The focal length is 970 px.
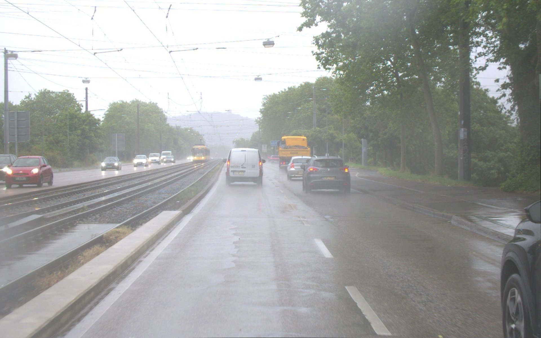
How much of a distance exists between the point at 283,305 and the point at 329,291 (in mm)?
1081

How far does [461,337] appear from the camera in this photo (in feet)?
26.8

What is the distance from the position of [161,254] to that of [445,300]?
536cm

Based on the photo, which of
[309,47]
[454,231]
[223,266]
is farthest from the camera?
[309,47]

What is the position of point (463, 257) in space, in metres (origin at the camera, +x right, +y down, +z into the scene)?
(2.87, 1.34, 14.19)

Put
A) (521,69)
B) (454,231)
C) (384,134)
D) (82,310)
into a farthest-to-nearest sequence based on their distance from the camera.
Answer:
(384,134), (521,69), (454,231), (82,310)

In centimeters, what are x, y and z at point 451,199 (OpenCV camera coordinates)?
(544, 101, 2877)

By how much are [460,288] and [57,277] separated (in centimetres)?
494

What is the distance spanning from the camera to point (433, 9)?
42.3 metres

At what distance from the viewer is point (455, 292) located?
1058 cm

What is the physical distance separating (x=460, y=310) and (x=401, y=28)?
3290 centimetres

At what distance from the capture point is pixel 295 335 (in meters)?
8.28

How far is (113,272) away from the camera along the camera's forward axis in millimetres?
11491

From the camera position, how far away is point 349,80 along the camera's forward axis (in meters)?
52.9

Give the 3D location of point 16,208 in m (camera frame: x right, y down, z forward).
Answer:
(-7.45, 1.24, 28.47)

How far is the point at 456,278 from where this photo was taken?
475 inches

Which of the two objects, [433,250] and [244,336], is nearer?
[244,336]

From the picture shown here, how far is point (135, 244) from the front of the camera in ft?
48.6

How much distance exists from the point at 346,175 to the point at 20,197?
11768 millimetres

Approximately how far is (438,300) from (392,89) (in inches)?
1834

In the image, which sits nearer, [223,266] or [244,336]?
[244,336]

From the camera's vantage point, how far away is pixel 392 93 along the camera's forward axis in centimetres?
5882

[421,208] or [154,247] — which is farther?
[421,208]
